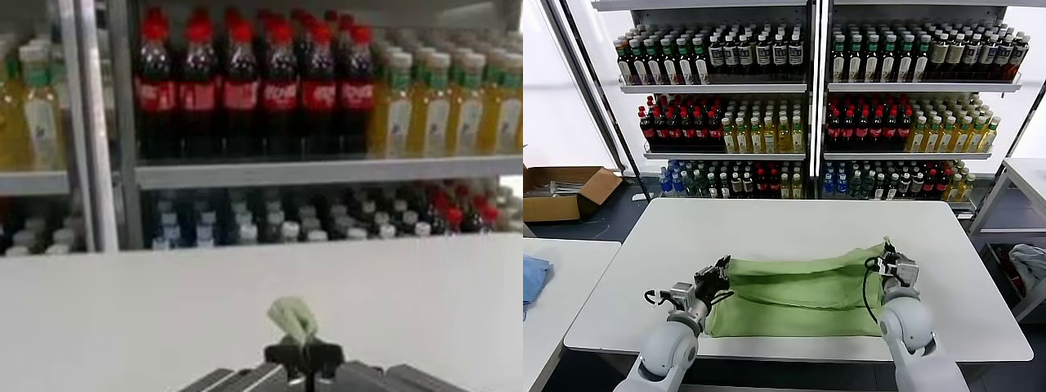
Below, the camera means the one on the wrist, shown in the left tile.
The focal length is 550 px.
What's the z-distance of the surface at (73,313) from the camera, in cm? 42.0 cm
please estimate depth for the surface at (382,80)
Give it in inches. 40.7 in
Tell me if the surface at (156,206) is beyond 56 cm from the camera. yes
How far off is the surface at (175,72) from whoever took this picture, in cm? 96.0 cm
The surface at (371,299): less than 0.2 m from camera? no
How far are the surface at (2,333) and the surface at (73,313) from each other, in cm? 5.0 cm
